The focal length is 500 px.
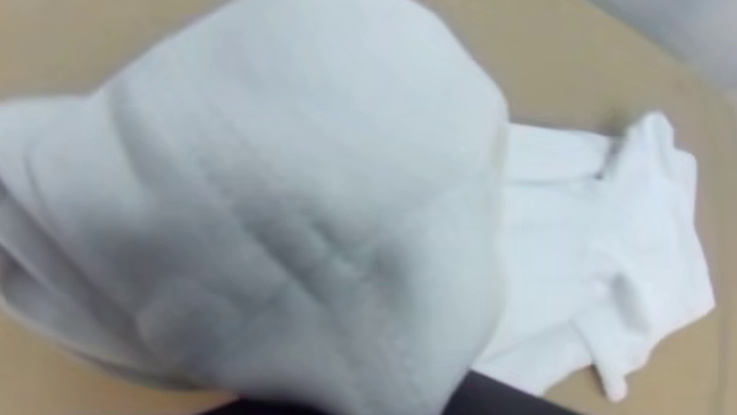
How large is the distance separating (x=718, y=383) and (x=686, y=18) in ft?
1.899

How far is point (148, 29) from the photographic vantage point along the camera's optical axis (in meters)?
0.218

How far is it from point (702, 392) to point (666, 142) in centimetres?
34.2

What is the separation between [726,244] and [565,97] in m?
0.441

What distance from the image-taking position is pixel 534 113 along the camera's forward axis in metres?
0.369

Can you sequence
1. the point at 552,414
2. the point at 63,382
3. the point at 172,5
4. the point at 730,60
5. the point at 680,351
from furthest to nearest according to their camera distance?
the point at 730,60, the point at 680,351, the point at 172,5, the point at 63,382, the point at 552,414

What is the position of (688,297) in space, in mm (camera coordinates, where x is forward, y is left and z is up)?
(444, -333, -91)

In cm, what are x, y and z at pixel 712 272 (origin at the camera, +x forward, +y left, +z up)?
(56.1, -46.4, -8.3)

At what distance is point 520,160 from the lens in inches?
13.29

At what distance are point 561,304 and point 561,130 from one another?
0.131 meters

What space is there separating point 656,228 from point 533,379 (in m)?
0.206

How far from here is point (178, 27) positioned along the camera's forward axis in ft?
0.745

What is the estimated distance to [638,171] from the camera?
15.84 inches

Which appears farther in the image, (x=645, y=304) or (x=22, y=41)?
(x=645, y=304)

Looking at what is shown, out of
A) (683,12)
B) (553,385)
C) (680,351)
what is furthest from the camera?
(683,12)

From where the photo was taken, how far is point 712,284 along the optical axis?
55.7 centimetres

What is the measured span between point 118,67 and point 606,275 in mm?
371

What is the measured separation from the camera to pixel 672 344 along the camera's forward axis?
18.19 inches

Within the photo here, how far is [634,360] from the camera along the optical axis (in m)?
0.384

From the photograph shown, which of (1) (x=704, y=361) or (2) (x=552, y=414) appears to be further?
(1) (x=704, y=361)

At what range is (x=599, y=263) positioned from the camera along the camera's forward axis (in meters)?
0.371

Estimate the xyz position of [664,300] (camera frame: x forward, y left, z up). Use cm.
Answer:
(41.2, -27.9, -8.6)

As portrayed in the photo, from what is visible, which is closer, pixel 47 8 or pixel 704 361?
pixel 47 8
